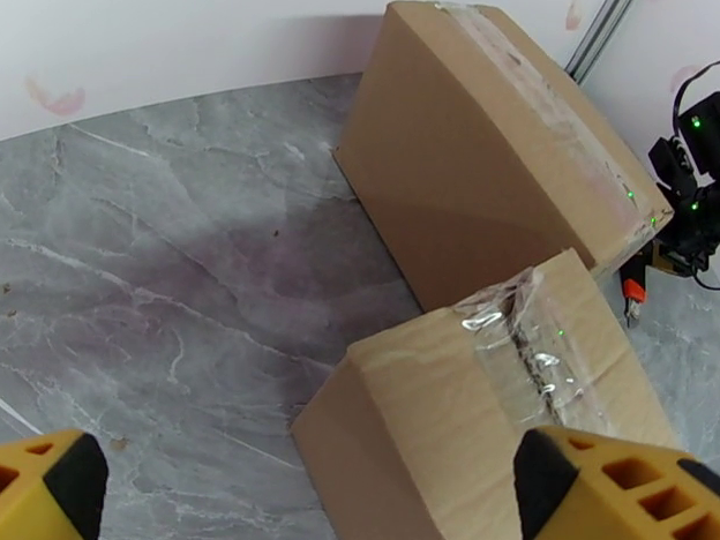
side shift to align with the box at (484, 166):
10.2 cm right.
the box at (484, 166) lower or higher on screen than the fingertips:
Higher.
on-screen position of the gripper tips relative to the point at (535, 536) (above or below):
Above.
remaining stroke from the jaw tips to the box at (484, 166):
20.8 cm.
